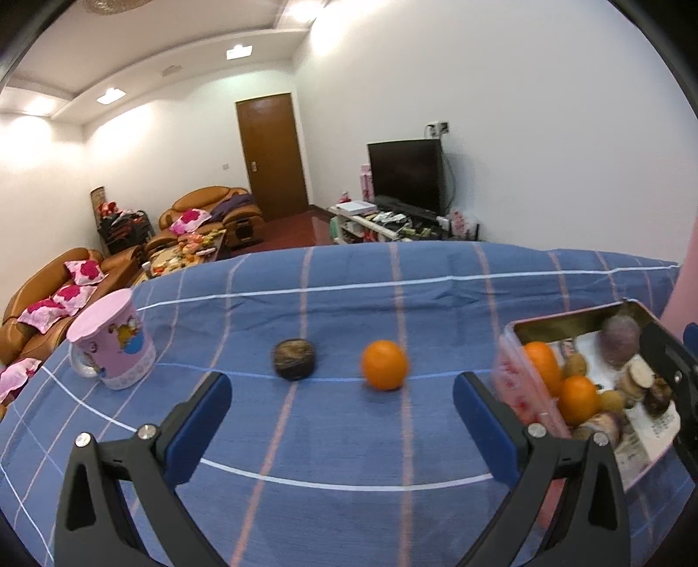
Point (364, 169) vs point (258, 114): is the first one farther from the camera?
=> no
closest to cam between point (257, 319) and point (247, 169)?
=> point (257, 319)
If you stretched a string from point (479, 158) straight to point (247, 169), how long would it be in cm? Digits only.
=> 351
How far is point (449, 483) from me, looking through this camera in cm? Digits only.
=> 12
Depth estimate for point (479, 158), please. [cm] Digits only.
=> 111
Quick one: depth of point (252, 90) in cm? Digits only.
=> 304
